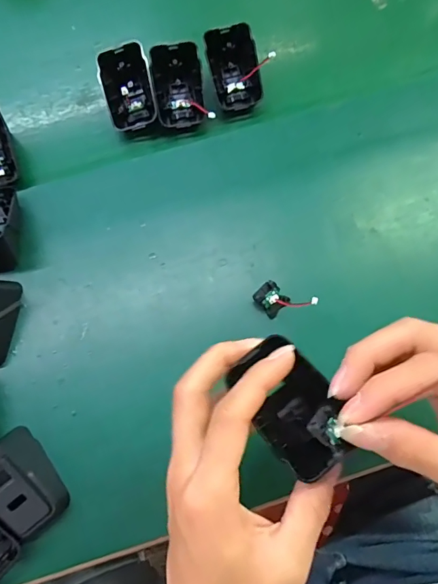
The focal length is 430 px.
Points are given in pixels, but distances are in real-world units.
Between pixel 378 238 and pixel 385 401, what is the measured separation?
191 mm

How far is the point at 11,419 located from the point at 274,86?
1096 mm

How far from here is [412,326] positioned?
216 mm

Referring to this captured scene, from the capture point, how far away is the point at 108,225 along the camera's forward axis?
1.174 feet

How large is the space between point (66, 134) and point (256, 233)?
0.20 metres

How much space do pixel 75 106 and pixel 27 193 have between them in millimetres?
104

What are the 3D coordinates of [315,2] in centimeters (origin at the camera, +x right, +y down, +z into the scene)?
(21.7, -65.0, 97.5)

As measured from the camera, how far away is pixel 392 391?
19.6 centimetres

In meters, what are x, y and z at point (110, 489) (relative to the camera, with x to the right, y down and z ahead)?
(-0.078, 0.141, 0.306)

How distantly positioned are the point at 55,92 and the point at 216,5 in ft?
2.53

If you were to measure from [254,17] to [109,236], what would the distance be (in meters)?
0.90

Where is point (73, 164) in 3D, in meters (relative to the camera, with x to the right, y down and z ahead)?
(-0.133, -0.117, 0.396)

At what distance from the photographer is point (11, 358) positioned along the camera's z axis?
33.0 cm

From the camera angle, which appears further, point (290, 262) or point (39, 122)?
point (39, 122)

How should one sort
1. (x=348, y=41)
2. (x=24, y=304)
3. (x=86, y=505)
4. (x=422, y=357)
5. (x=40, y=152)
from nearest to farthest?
(x=422, y=357)
(x=86, y=505)
(x=24, y=304)
(x=40, y=152)
(x=348, y=41)

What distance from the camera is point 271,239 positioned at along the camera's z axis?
14.06 inches

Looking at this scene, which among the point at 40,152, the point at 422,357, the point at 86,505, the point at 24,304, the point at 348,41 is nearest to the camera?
the point at 422,357

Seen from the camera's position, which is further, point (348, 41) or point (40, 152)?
point (348, 41)

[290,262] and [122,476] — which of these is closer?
[122,476]

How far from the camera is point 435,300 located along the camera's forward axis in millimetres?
338

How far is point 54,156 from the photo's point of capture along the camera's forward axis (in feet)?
1.30

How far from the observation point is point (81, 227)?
35.8cm

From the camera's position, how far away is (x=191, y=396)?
0.735 feet
